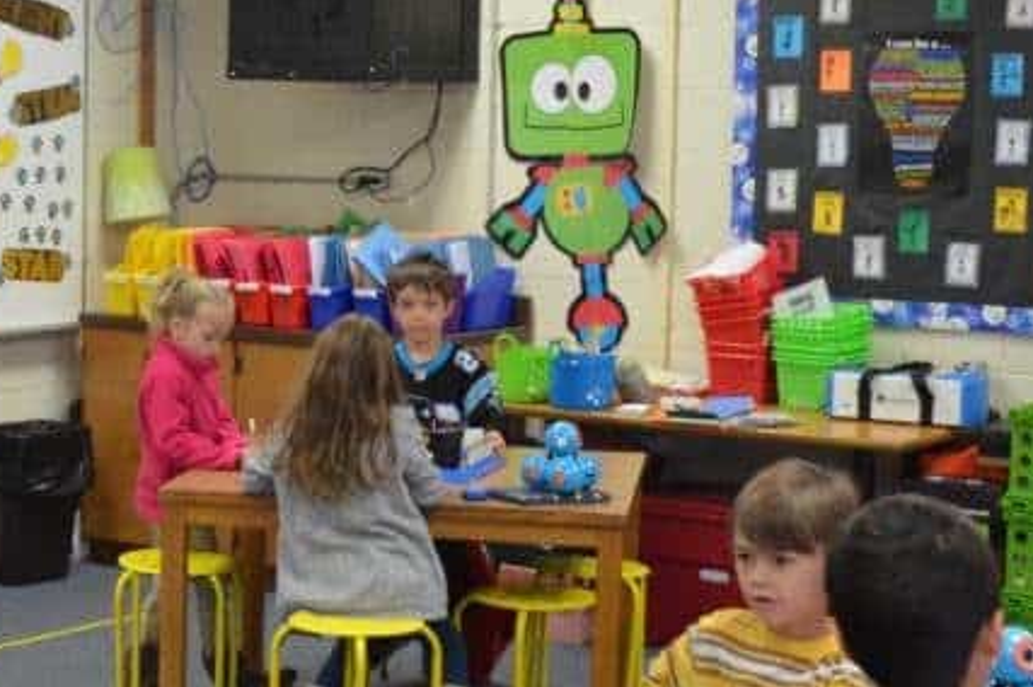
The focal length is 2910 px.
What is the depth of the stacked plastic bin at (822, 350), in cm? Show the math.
Edge pixels: (822, 308), (822, 412)
Actual span ≈ 27.5 cm
Span in pixels = 412 − 308 = 104 px
Depth = focal length × actual span / span in pixels = 2910 × 27.5 / 104 = 769.5 cm
